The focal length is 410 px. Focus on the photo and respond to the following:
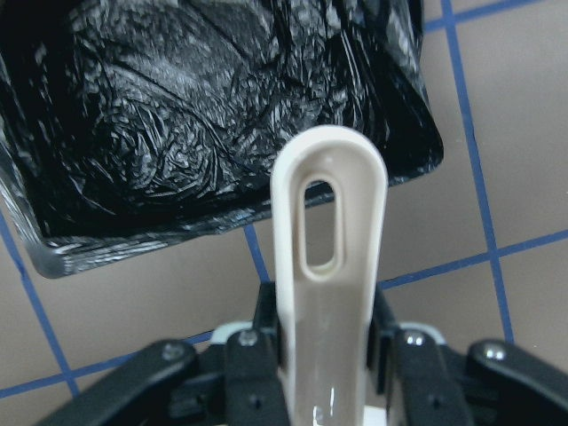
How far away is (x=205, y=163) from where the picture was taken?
0.40m

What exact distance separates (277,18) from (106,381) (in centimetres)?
36.3

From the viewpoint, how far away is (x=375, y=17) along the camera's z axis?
363 mm

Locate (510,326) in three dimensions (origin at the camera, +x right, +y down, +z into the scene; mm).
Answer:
(234, 120, 429)

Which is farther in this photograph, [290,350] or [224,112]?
[224,112]

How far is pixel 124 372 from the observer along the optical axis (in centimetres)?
9.4

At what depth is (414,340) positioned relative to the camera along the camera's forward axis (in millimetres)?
105

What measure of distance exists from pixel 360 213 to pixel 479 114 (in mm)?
321

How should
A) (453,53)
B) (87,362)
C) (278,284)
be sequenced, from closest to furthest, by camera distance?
(278,284) < (453,53) < (87,362)

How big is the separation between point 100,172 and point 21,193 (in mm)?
69

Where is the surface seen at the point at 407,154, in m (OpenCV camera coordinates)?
(0.112, -0.053, 0.383)

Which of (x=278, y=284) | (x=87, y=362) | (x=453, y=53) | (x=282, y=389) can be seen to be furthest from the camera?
(x=87, y=362)

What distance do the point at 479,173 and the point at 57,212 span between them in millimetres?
406

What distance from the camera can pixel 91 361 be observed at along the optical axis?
419 millimetres

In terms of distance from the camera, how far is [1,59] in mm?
361

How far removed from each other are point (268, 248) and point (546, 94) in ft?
1.01

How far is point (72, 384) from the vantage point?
0.43m

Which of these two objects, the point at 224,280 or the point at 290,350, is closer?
the point at 290,350

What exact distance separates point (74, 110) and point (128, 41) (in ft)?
0.27

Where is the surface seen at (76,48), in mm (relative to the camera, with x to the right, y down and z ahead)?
(-196, -152, 380)

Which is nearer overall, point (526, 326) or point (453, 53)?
point (453, 53)

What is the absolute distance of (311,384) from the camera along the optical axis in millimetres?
159

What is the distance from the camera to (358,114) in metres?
0.39
